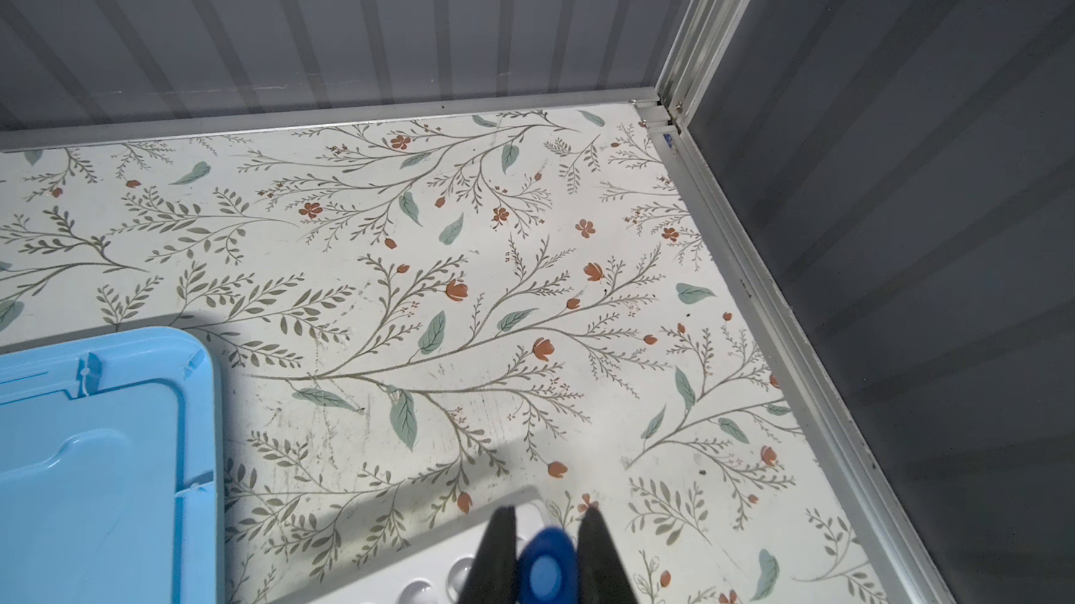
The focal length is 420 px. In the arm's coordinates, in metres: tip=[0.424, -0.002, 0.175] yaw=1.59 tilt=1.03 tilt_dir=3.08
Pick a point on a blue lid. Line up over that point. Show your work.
Blue lid: at (98, 415)
Spot straight below the gripper: (544, 531)
Gap right in the picture ≈ -0.225 m
Gap up in the picture ≈ 0.061 m
Picture right, in the arm's axes = (cos(yaw), sin(yaw)) = (cos(1.59), sin(1.59)) = (-0.019, 1.000)
Picture up, in the arm's axes = (-sin(yaw), cos(yaw)) = (-1.000, -0.019)
Move = gap right * picture right + gap up * picture up = -0.225 * (-0.019, 1.000) + 0.061 * (-1.000, -0.019) = (-0.057, -0.226) m
Goal = tip + move = (0.424, -0.002) + (-0.057, -0.226) = (0.367, -0.228) m
Distance to move = sqrt((-0.057)^2 + (-0.226)^2) = 0.233 m
Lined up before moving (within 0.02 m)? 0.233 >= 0.02, so no
